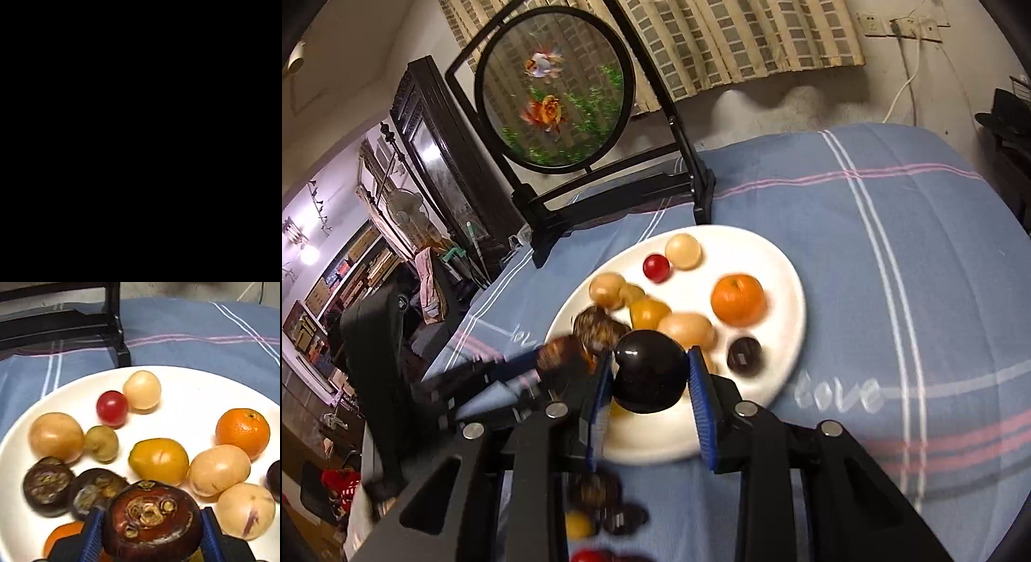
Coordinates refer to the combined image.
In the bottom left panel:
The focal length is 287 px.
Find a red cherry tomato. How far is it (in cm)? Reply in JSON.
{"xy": [111, 409], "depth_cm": 24.6}
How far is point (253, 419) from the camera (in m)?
0.218
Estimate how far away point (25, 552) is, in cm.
15.3
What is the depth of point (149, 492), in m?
0.116
